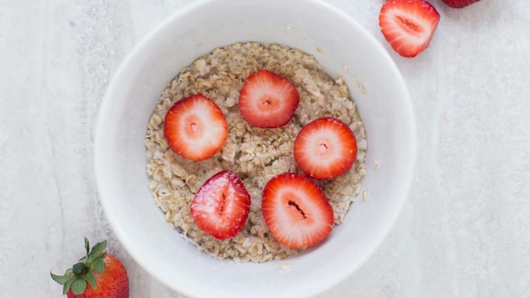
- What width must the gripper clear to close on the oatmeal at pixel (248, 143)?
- 10.6 cm
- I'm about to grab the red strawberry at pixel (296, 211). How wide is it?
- 3.1 cm
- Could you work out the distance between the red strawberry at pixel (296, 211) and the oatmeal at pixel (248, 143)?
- 4.2 cm
